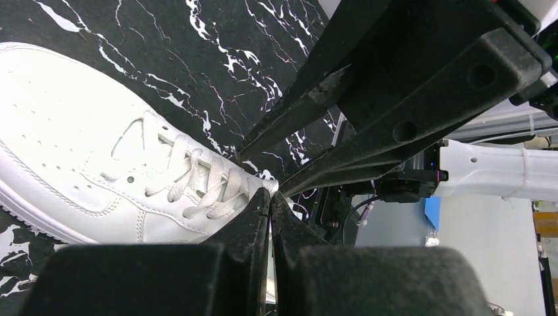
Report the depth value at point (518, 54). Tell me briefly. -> 94 millimeters.
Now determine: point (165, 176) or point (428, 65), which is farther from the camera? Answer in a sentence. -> Point (165, 176) is the more distant one.
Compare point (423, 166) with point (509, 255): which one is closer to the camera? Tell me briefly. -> Point (423, 166).
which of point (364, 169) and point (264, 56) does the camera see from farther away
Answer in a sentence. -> Point (264, 56), it's more distant.
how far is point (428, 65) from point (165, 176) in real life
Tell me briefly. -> approx 152 millimeters
